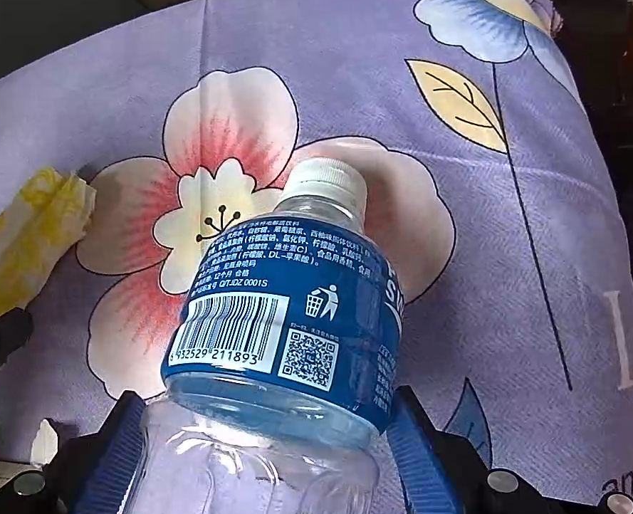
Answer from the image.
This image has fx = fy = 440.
farther from camera: the point at (30, 424) than the point at (605, 126)? Reply YES or NO.
NO.
Figure out whether the point at (72, 136) or the point at (515, 352) is nearer the camera. Tell me briefly.
The point at (515, 352) is closer to the camera.
What is the depth separation between the point at (411, 249) and the point at (132, 170), the farther of the two? Tell me briefly.
I'd say 1.4 inches.
What's the distance to the point at (139, 219) from the camera position? Tell me briefly.
Somewhere near 7.4 inches.
Work out how far the point at (515, 352) is from the point at (72, 136). Tell me briefly.
The distance is about 9.6 inches.
